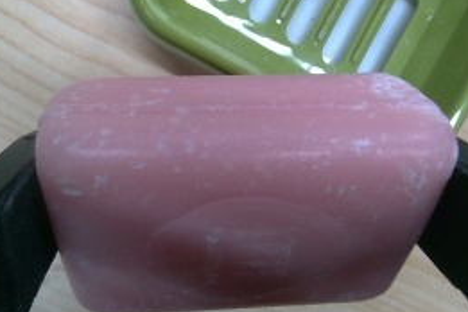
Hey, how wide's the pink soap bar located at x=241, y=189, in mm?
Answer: Looks like 47 mm.
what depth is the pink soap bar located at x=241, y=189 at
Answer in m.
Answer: The pink soap bar located at x=241, y=189 sits about 0.06 m away.
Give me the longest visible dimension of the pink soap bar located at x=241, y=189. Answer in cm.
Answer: It's 7 cm long.
